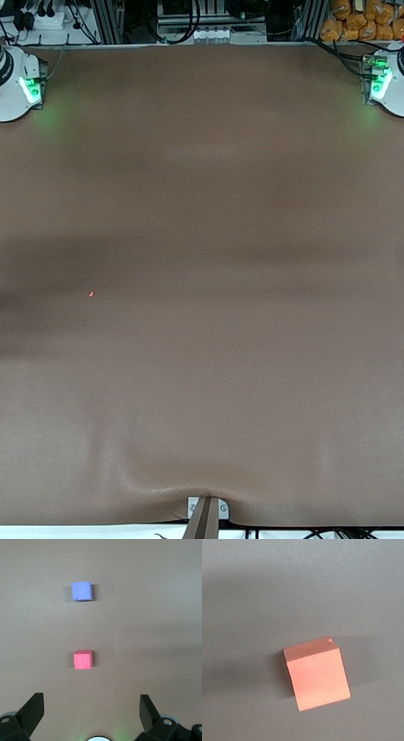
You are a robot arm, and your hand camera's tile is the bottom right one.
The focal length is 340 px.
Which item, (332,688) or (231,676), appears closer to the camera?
(332,688)

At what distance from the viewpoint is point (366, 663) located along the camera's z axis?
43.6 centimetres

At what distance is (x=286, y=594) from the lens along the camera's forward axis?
40.7cm

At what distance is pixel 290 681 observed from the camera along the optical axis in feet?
1.42

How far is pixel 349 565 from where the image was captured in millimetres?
406

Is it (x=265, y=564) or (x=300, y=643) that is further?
(x=300, y=643)

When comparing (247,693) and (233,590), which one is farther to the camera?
(247,693)

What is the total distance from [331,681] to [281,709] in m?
0.10

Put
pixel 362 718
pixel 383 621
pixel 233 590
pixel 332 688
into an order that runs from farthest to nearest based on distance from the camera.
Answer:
pixel 362 718
pixel 383 621
pixel 233 590
pixel 332 688

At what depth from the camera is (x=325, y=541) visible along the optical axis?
1.304ft

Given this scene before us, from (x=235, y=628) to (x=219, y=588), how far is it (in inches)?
1.93

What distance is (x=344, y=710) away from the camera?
1.470 ft

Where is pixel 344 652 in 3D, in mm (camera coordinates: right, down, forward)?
(51, 17, 430)

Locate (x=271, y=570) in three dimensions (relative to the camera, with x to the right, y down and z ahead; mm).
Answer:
(-37, -79, 399)

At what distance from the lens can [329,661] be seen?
367 millimetres

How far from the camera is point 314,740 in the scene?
0.45 metres

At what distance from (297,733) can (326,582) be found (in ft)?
0.65

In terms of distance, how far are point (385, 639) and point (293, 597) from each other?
126mm

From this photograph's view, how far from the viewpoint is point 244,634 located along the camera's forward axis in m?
0.41

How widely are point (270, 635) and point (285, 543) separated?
10.6 centimetres

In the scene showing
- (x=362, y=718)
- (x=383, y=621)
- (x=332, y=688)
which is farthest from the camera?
(x=362, y=718)

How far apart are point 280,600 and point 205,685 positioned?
0.464 feet

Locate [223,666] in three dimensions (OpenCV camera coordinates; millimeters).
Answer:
(-98, 33, 419)
